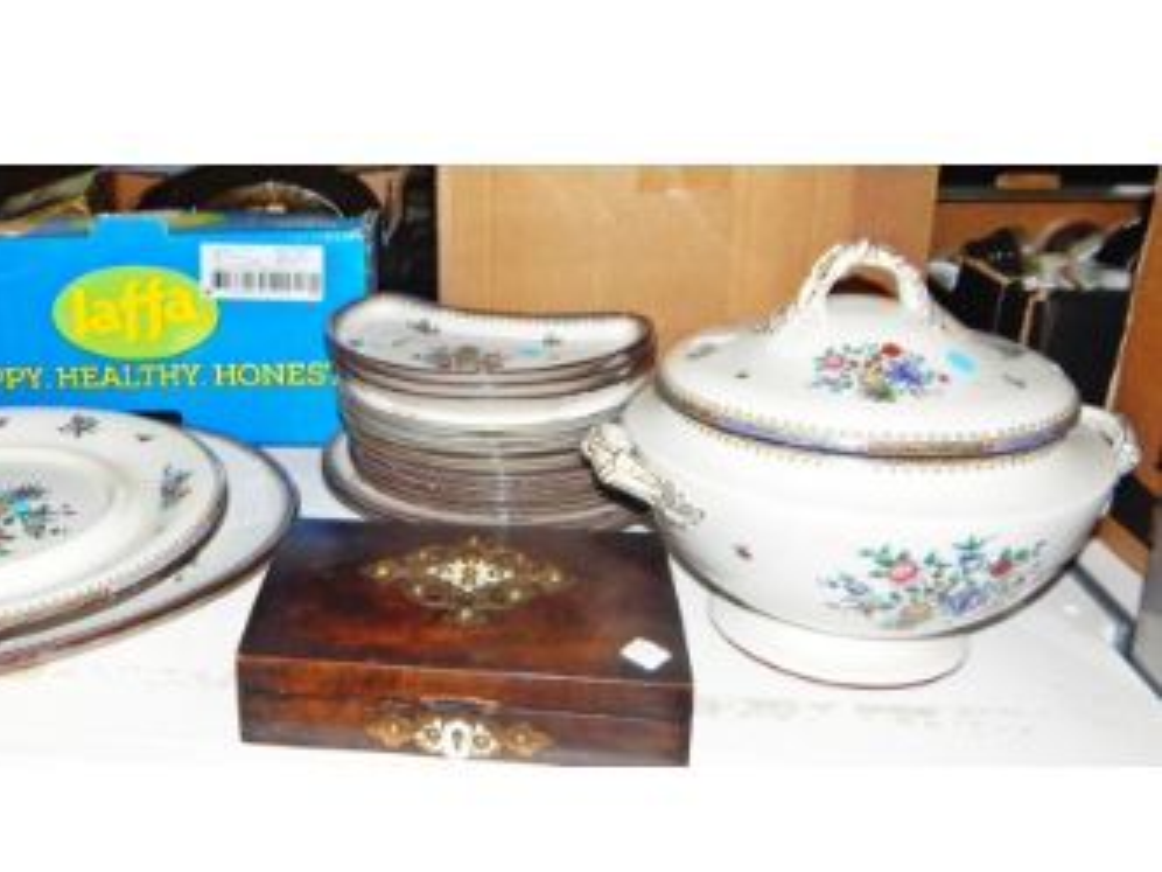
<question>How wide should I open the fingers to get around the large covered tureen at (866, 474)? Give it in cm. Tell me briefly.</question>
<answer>The real-world width of the large covered tureen at (866, 474) is close to 29.3 centimeters.</answer>
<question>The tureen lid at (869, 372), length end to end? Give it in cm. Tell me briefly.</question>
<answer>At its longest, the tureen lid at (869, 372) measures roughly 23.1 centimeters.</answer>
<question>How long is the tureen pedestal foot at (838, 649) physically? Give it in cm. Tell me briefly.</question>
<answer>The object referred to as the tureen pedestal foot at (838, 649) is roughly 14.5 centimeters long.</answer>
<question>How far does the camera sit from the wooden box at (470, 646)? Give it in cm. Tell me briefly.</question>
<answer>Looking through the camera, the wooden box at (470, 646) is about 105.8 centimeters away.</answer>
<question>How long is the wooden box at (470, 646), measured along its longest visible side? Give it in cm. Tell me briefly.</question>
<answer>Taking its longest dimension, the wooden box at (470, 646) measures about 25.7 centimeters.</answer>
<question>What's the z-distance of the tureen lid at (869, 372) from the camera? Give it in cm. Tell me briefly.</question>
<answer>The z-distance from the camera to the tureen lid at (869, 372) is 102.8 centimeters.</answer>
